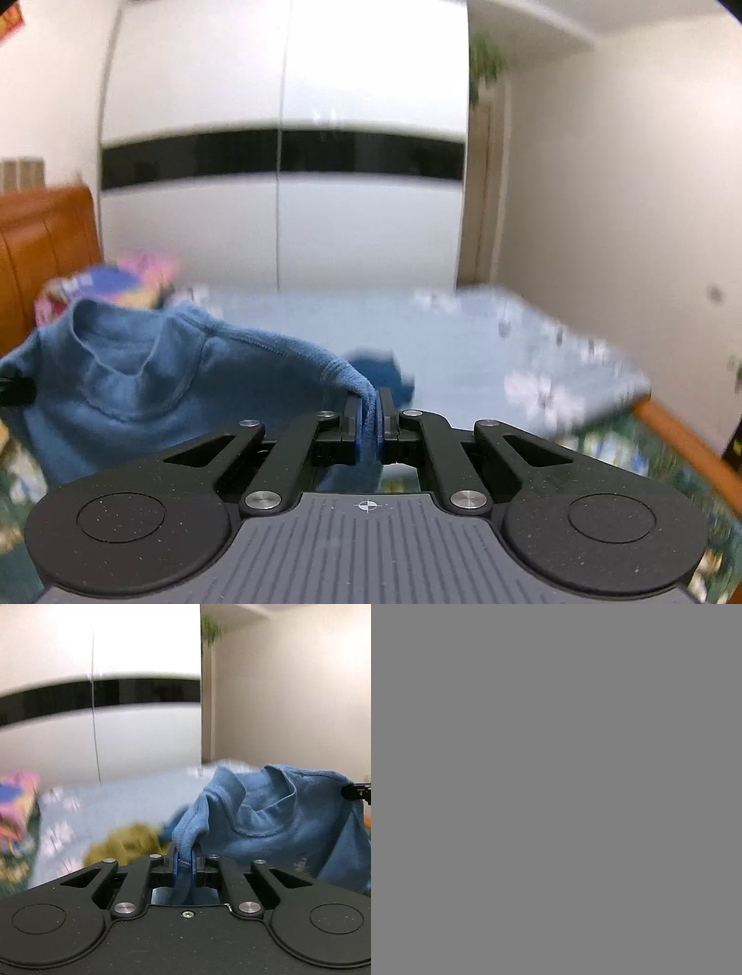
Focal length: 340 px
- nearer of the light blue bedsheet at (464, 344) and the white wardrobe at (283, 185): light blue bedsheet
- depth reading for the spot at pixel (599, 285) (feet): 6.6
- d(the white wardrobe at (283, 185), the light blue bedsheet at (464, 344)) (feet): 4.0
